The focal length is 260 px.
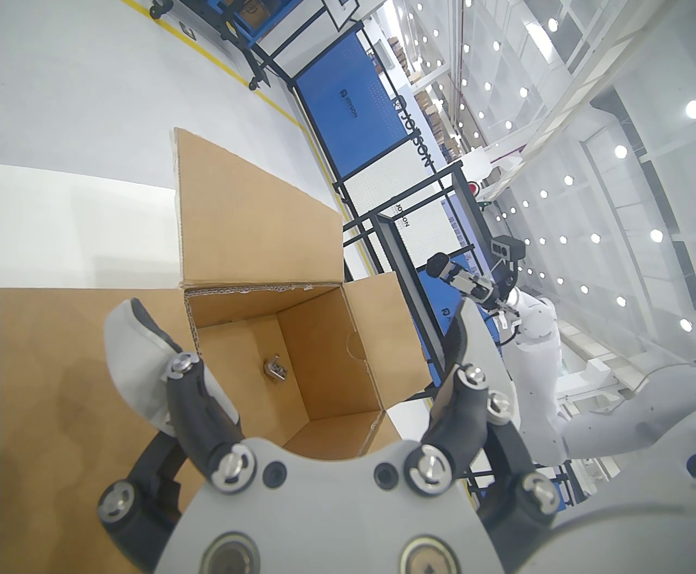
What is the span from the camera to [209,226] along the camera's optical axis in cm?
21.6

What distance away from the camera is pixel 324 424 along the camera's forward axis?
1.495ft

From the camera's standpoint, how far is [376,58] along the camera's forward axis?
2958 mm

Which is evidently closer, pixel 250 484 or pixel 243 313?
pixel 250 484

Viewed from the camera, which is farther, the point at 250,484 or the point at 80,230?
the point at 80,230

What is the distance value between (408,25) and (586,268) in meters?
5.24

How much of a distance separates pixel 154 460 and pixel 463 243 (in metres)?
3.24

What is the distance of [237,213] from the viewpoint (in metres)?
0.24

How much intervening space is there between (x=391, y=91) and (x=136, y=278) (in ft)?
11.90

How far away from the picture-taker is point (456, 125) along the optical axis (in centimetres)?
479.8

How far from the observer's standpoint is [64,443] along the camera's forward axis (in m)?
0.11

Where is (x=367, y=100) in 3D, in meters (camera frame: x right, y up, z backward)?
(0.421, 2.303, -3.055)

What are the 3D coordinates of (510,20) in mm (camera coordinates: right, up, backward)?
(2432, 3718, -3171)

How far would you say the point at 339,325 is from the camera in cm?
46.3

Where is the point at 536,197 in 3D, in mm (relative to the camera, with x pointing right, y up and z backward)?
(4007, 1857, -4919)

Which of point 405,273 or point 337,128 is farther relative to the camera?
point 337,128

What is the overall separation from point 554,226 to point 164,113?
625.3cm

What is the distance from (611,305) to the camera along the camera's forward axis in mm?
4238

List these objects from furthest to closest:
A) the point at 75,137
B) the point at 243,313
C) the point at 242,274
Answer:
the point at 75,137 → the point at 243,313 → the point at 242,274

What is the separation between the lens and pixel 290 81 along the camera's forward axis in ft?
10.99

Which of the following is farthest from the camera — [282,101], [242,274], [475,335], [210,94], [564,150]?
[564,150]

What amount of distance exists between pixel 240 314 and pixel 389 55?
445.3 centimetres

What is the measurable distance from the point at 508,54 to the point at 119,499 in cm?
572.7
